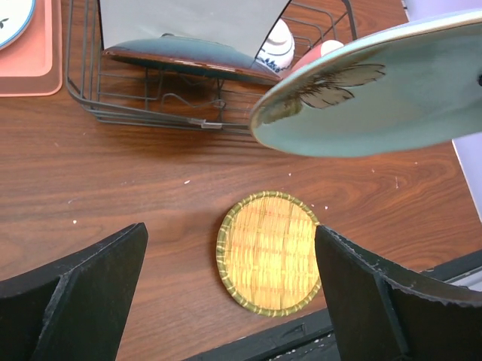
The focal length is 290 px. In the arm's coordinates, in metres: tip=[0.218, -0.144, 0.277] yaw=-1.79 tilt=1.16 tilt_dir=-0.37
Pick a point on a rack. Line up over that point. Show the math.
Rack: pixel (121, 93)
Spot straight below the gripper: (168, 255)
Offset right in the image: about -0.084 m
Offset up in the image: about 0.224 m
Image right, in the arm's axes = (cos(yaw), sin(yaw)) = (cos(-1.79), sin(-1.79)) = (-0.217, -0.976)
Image up, in the arm's axes = (-sin(yaw), cos(yaw)) = (0.976, -0.217)
Move = offset right * image right + offset up * image up = -0.084 * (-0.217, -0.976) + 0.224 * (0.976, -0.217) = (0.237, 0.033) m
Goal = tip + move = (0.218, -0.144) + (0.237, 0.033) = (0.455, -0.111) m
Distance to move = sqrt(0.237^2 + 0.033^2) = 0.239 m
Lined up to begin with (within 0.02 m)? 0.239 >= 0.02, so no
